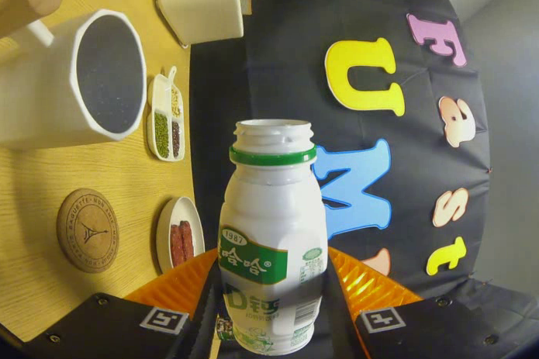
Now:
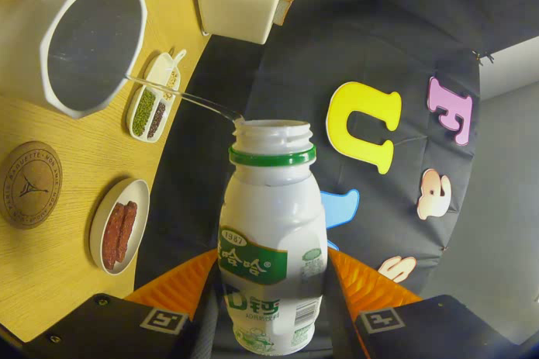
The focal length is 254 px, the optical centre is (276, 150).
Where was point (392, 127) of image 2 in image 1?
[391, 70]
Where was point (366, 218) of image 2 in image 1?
[402, 162]
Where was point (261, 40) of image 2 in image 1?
[239, 34]
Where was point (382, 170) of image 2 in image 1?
[399, 113]
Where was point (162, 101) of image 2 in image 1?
[173, 119]
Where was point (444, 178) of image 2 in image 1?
[460, 102]
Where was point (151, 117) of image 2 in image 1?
[170, 137]
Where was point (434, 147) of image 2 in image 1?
[438, 76]
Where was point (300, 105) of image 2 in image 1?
[298, 79]
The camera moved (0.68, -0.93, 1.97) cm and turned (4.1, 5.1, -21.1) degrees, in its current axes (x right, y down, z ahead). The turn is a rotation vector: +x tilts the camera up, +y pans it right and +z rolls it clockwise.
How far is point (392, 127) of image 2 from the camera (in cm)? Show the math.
Same point in image 1: (391, 70)
Lens distortion: too large to triangulate
Estimated depth ≈ 87.8 cm
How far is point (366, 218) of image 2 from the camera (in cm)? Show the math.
Same point in image 1: (402, 162)
Lens distortion: too large to triangulate
Estimated depth ≈ 82.4 cm
